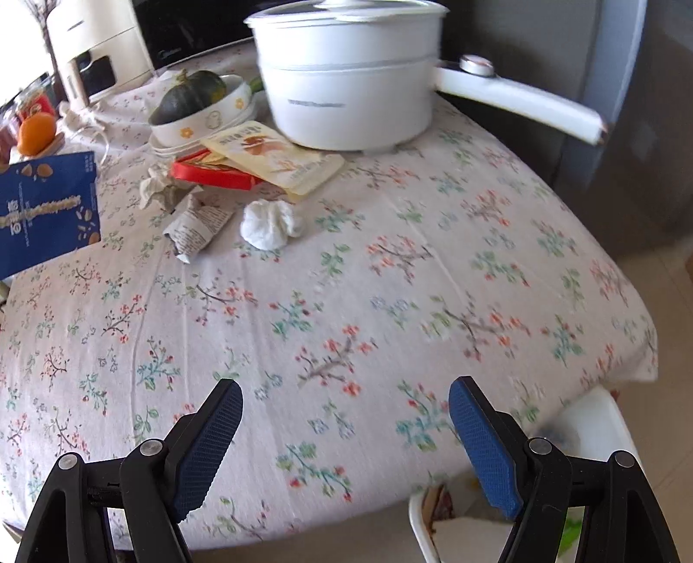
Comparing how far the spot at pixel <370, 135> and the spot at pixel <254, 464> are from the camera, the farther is the spot at pixel <370, 135>.
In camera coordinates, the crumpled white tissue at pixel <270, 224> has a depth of 25.8 cm.
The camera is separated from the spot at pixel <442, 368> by 19.9 cm.
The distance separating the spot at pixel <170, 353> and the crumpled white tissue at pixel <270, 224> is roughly 14.7 cm.
